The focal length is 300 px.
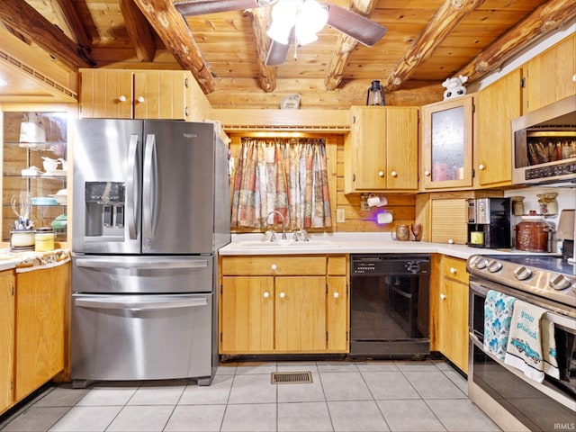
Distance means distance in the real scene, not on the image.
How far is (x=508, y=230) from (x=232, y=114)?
243cm

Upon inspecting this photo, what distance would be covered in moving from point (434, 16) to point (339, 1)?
651 millimetres

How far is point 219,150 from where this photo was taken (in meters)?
2.22

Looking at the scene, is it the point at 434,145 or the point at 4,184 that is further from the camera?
the point at 434,145

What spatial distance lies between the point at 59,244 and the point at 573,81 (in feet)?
10.6

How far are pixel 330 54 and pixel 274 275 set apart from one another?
6.60ft

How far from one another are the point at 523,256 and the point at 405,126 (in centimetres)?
138

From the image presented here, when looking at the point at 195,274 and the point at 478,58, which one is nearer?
the point at 195,274

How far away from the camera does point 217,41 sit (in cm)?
249

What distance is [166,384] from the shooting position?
6.65 feet

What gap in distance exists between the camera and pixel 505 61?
245 cm

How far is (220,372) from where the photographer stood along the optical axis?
2195mm

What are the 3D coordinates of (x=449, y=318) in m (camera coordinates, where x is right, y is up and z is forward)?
(1.16, -0.74, 2.16)

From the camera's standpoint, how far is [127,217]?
6.34 feet

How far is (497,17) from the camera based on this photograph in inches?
85.7

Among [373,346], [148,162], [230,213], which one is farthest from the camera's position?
[230,213]

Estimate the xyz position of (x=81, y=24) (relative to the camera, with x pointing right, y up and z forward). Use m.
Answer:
(-1.76, 1.63, 2.56)

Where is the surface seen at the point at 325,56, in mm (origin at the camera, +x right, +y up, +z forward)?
(337, 1441, 2709)

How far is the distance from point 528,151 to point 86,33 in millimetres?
3532

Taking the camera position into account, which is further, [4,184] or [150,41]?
[150,41]

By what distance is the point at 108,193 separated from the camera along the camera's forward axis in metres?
2.00

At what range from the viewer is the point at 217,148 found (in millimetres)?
2152

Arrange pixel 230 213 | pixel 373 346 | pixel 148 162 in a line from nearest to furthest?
pixel 148 162
pixel 373 346
pixel 230 213
